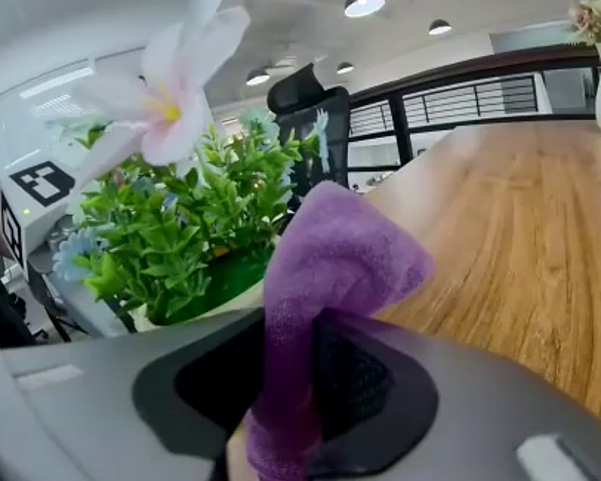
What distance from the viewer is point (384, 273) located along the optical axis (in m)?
0.103

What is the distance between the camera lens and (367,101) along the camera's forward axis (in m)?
0.915

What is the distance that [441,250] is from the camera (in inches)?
7.89

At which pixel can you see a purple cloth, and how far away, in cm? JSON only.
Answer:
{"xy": [332, 267], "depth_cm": 10.2}

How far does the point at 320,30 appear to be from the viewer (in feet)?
12.867

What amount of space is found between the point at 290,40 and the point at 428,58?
11.567 ft

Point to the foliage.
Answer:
(184, 222)

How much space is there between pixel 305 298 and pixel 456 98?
23.014 ft

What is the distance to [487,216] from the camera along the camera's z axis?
212 mm

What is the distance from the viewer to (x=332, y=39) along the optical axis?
4313 millimetres

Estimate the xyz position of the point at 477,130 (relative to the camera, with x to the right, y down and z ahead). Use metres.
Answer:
(0.542, -0.305, 0.522)

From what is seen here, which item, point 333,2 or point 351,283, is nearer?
point 351,283

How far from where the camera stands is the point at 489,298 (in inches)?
5.49

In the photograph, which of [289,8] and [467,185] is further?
[289,8]

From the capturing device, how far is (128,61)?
4.931 ft

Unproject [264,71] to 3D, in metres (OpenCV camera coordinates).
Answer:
(-0.761, -3.547, 3.845)

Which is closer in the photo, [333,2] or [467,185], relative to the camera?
[467,185]

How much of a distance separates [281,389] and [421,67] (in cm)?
673.5

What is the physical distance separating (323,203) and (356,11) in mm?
3190
